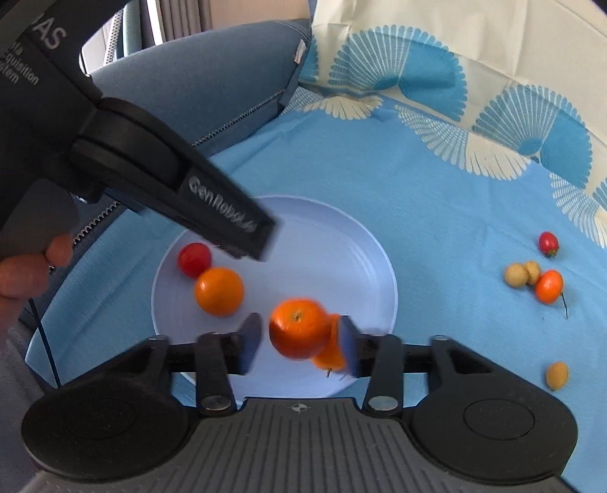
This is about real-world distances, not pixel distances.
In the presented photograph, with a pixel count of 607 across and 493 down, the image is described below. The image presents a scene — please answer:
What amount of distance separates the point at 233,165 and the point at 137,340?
23.0cm

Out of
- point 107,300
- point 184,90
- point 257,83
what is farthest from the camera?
point 257,83

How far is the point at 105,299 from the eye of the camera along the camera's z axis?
21.5 cm

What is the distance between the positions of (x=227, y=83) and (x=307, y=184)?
19.6 cm

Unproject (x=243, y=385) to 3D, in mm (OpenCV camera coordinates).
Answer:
(-39, 90, 178)

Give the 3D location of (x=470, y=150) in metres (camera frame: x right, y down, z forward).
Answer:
(0.281, -0.171, 0.385)

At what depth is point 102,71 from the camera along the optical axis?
0.755 ft

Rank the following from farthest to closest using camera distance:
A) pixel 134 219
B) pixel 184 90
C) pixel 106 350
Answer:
pixel 184 90, pixel 134 219, pixel 106 350

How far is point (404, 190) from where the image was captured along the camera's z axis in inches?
12.85

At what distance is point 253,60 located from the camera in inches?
14.45

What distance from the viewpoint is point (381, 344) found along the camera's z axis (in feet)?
0.285

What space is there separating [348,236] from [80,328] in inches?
10.35

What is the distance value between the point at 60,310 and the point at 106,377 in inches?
8.08

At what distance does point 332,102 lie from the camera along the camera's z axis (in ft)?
1.521

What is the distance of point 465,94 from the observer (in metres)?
0.376

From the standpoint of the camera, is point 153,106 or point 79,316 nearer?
point 79,316

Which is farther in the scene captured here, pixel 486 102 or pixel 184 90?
pixel 486 102

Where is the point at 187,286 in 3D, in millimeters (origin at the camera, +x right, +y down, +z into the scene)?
(-95, 27, 224)

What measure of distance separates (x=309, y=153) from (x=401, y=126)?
0.183m

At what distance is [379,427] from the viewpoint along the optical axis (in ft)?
0.161

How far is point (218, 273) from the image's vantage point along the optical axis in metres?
0.204

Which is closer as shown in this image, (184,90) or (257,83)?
(184,90)

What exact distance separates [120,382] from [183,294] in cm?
17.0
